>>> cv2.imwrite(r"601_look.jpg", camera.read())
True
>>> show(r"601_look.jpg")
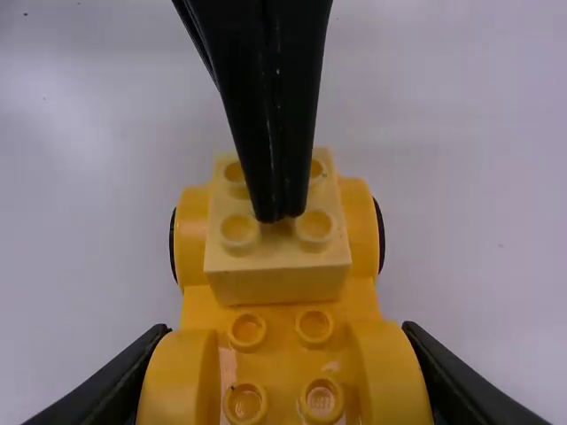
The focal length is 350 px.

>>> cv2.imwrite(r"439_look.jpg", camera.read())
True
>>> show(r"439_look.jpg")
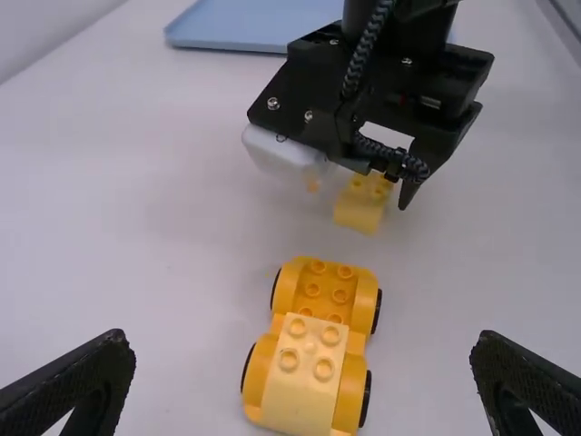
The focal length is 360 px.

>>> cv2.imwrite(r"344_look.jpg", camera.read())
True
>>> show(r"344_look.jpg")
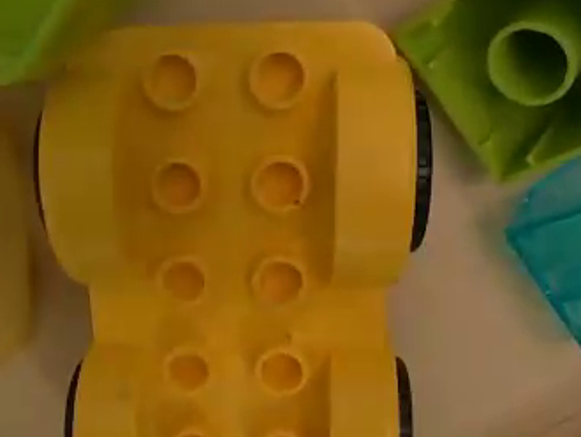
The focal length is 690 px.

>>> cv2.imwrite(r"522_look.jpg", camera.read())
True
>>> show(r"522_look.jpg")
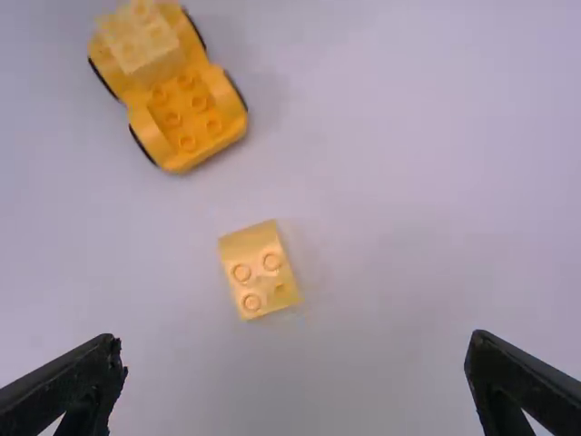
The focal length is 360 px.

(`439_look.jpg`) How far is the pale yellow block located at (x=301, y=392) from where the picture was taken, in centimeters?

about 15.3 cm

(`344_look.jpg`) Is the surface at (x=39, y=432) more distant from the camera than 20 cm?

nope

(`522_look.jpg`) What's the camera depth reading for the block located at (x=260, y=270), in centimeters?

about 17.0 cm

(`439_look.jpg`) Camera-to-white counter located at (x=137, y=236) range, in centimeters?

about 25.8 cm

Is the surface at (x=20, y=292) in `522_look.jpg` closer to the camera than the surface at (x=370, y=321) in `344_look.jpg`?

nope

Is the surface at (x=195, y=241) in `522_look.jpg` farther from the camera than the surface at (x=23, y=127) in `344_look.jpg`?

yep

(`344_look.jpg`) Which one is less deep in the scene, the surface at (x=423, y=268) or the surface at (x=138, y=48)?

the surface at (x=138, y=48)

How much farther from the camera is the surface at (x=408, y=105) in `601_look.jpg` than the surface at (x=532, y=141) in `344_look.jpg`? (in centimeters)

5.7 cm

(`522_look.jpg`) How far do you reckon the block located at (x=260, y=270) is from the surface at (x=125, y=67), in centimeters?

about 12.0 cm

